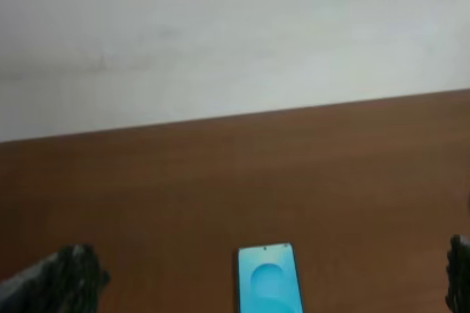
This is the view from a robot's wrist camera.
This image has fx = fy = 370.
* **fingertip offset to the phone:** 7mm to the left, then 272mm down, then 211mm forward
